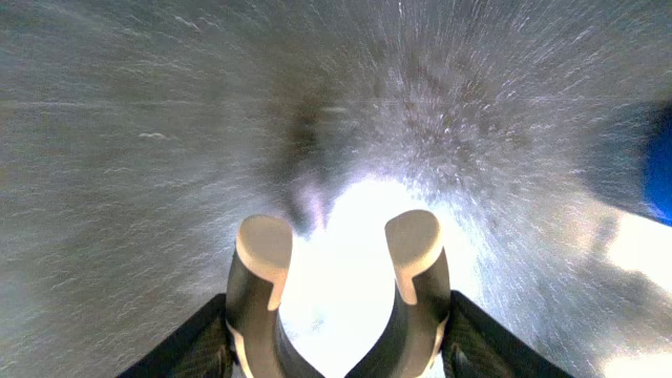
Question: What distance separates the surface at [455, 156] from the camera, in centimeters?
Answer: about 21.4 cm

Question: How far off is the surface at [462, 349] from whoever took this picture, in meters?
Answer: about 0.076 m

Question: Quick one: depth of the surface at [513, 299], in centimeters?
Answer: about 23.7 cm

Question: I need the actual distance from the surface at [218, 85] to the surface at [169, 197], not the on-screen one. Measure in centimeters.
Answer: about 7.5 cm

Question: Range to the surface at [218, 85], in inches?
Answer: about 7.8 in

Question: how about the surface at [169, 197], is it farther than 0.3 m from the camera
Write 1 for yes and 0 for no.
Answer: 0

